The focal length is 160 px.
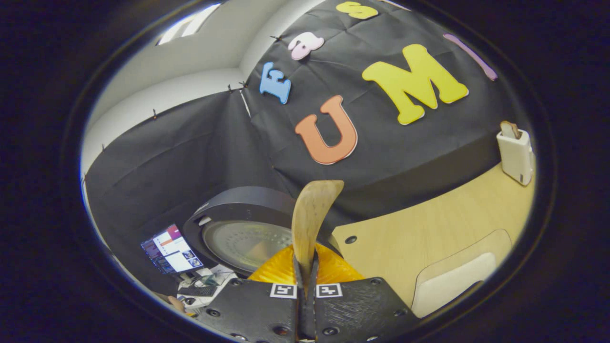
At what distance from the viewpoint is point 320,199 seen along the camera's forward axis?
10.2cm

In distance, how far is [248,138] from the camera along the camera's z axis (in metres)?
0.996

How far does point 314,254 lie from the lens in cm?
11.1

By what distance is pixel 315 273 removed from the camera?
8.6 cm

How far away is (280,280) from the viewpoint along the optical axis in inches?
3.13

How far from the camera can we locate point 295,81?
0.684m

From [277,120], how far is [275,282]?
975mm

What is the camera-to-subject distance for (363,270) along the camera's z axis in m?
0.383

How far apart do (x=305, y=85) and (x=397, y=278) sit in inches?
38.17

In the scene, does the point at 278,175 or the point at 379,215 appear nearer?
the point at 379,215

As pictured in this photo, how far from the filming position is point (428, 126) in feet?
1.318

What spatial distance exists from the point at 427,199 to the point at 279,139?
34.79 inches

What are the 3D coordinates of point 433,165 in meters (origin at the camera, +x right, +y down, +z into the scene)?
(0.509, -0.090, 0.454)

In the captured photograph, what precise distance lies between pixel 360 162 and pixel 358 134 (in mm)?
145

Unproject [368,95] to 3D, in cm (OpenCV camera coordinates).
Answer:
(26.5, -41.6, 50.0)

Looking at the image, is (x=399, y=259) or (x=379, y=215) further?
(x=379, y=215)

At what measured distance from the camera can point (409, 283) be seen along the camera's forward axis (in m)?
0.236

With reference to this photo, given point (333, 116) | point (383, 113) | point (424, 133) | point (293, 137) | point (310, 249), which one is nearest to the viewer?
point (310, 249)

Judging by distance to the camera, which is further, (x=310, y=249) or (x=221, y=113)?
(x=221, y=113)

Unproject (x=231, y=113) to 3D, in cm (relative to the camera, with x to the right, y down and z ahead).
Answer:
(-53.2, -60.9, 96.5)

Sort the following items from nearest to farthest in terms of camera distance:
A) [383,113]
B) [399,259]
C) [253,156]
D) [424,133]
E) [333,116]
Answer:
[399,259] → [424,133] → [383,113] → [333,116] → [253,156]

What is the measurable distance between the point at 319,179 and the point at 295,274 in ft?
2.545

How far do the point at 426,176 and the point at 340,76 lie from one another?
607 millimetres
